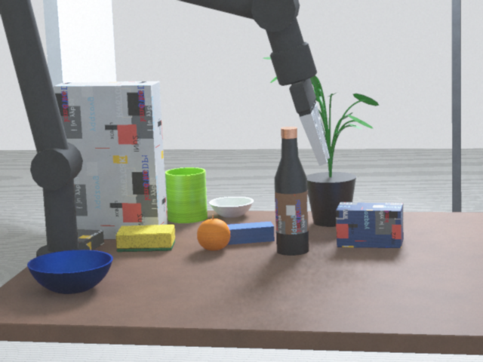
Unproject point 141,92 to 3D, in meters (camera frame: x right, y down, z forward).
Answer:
(-0.190, -0.168, 2.265)

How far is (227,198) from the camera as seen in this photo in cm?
253.6

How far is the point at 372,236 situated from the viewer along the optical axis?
220.1cm

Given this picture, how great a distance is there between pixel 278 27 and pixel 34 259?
573 millimetres

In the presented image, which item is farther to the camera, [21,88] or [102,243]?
[102,243]

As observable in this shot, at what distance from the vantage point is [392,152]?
6690mm

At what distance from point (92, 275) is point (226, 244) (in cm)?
33.5

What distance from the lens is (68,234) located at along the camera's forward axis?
212.5 centimetres

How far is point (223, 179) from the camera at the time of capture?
20.221 ft

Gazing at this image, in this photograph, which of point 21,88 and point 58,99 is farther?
point 58,99

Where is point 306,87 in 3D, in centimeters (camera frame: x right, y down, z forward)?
(10.8, -15.6, 199.9)

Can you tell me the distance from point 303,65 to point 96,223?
592mm

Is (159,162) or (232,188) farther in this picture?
(232,188)

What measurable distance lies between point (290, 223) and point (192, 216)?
13.46 inches

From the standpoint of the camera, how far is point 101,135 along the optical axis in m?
2.30

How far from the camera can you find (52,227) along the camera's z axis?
6.958ft

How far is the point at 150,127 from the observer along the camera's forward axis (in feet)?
7.47
